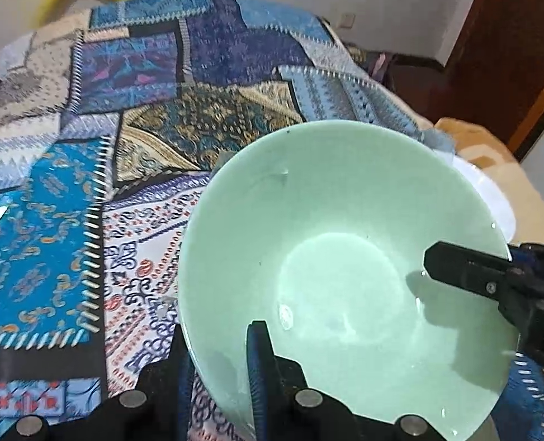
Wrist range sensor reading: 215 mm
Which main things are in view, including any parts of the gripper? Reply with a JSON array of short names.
["pale green bowl", "patchwork cloth", "black gripper parts"]
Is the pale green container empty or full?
The pale green container is empty.
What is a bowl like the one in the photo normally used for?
Holding or serving food
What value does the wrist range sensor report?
215 mm
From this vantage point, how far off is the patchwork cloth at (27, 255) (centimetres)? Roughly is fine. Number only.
25
